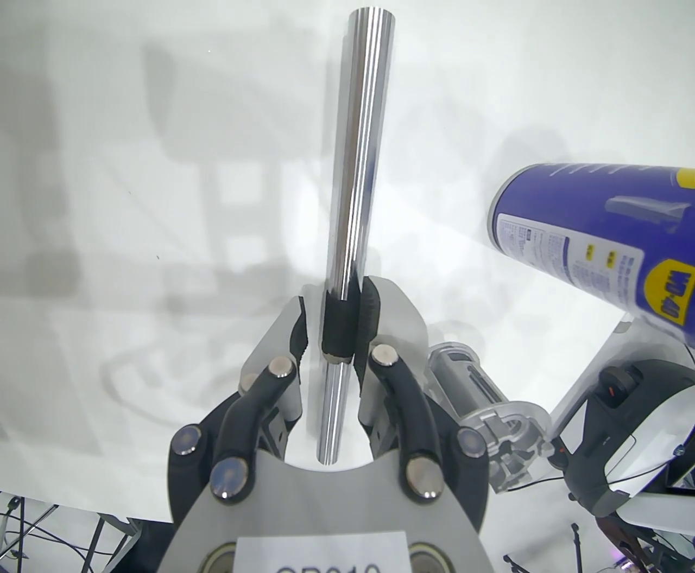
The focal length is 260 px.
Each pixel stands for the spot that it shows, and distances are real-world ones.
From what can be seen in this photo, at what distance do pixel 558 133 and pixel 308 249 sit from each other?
0.126 meters

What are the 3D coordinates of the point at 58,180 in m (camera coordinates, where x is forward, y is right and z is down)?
(0.101, -0.117, -0.044)

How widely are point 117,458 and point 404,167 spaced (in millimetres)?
264

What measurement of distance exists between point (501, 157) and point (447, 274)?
5.9 cm

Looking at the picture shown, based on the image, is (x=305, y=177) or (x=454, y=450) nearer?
(x=454, y=450)

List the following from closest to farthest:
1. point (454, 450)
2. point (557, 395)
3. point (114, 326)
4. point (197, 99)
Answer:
point (454, 450), point (197, 99), point (114, 326), point (557, 395)

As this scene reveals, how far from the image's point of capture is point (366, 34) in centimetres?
8.6

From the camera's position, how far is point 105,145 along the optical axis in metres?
0.098

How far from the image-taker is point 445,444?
0.067 m

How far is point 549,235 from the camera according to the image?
95mm

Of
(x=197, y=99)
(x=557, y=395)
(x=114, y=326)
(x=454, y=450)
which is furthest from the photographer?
(x=557, y=395)

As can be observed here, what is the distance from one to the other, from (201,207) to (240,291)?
0.141 ft

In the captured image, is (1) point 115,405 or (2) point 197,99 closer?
(2) point 197,99

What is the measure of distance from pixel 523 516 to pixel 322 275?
90.06 inches

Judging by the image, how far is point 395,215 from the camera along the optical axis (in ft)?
0.398

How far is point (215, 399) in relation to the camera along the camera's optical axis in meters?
0.161

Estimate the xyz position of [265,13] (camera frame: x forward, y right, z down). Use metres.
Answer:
(0.085, -0.026, -0.095)

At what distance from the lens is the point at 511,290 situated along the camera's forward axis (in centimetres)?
14.3

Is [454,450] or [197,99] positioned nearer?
[454,450]

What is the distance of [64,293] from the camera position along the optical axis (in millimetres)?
123

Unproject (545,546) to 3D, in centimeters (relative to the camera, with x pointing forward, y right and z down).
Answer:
(176.7, 156.9, 198.4)

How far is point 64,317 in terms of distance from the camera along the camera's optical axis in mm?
129

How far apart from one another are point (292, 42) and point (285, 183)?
0.050m
